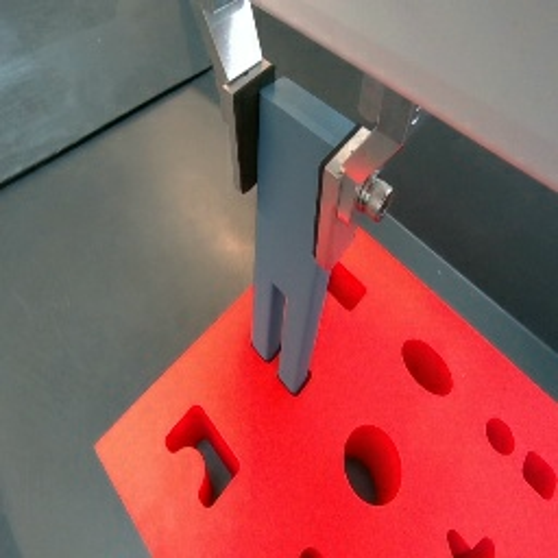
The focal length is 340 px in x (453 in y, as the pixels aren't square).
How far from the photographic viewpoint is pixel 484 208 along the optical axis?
31.2cm

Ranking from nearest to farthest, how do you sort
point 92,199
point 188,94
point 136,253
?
point 136,253
point 92,199
point 188,94

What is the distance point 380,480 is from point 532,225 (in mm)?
214

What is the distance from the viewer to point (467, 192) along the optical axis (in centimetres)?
31.8

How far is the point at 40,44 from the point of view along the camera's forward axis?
373mm

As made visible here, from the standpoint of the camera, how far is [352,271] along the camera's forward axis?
271 mm

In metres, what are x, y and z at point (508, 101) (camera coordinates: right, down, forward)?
(0.043, -0.024, 0.061)

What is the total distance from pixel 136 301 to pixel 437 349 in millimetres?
248

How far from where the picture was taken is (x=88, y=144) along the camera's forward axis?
394 mm

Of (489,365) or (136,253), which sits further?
(136,253)

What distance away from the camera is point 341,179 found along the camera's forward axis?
107 mm

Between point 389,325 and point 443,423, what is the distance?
0.06 metres

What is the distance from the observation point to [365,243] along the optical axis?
28.6 cm

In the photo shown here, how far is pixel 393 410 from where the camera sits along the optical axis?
0.22 meters

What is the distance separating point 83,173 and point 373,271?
0.32 m

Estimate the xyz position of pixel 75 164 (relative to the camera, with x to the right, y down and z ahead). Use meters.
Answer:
(-0.222, -0.096, 0.378)

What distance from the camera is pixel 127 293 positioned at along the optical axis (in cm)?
30.6

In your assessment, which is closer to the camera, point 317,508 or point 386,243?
point 317,508

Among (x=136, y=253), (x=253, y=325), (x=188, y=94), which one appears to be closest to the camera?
(x=253, y=325)

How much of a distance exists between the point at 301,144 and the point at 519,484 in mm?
206

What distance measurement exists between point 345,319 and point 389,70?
7.34 inches

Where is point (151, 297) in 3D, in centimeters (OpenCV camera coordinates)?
(-10.9, 1.3, 30.6)

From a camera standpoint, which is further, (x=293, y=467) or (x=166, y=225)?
(x=166, y=225)
